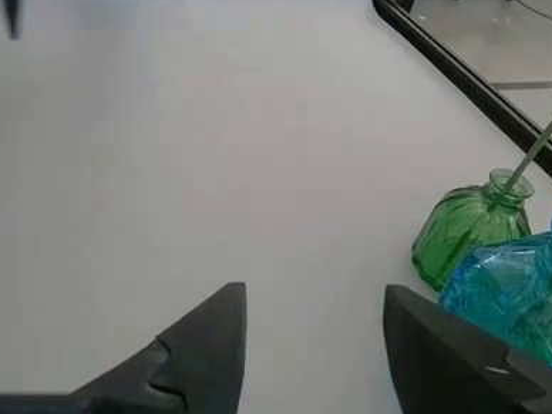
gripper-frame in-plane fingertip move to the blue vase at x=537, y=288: Right: 10 centimeters; down: 4 centimeters
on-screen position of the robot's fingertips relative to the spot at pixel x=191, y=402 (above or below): Above
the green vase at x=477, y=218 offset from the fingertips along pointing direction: 17 centimeters
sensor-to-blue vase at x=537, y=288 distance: 19 centimeters
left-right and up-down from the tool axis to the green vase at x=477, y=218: Right: 11 centimeters; down: 4 centimeters
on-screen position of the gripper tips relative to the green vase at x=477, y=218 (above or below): Below
